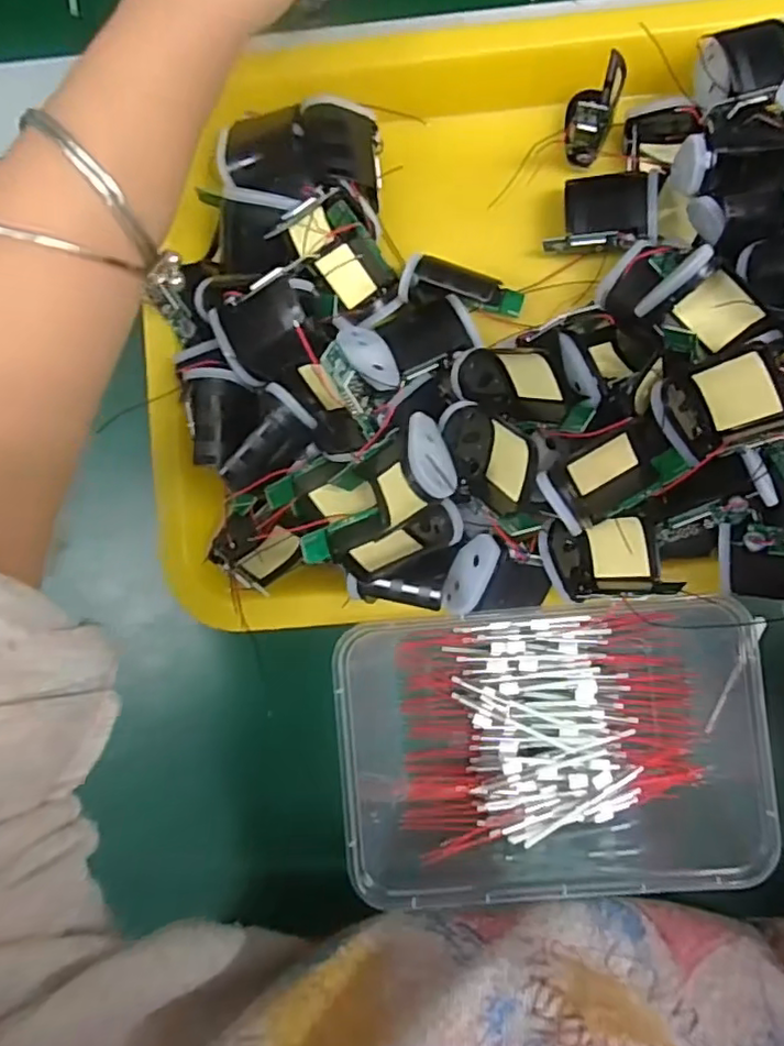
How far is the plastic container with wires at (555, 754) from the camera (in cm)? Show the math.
Edges: (340, 760), (773, 760)
Real span ≈ 18.6 cm
Apparent span = 773 - 340 = 433 px
Focal length ≈ 630 px
Depth = focal length · real span / apparent span = 630 · 18.6 / 433 = 27.1 cm
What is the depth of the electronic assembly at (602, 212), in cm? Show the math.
Edges: (543, 245), (657, 234)
Real span ≈ 5.4 cm
Apparent span = √((657 - 543)² + (245 - 234)²) = 115 px
Depth = focal length · real span / apparent span = 630 · 5.4 / 115 = 29.6 cm
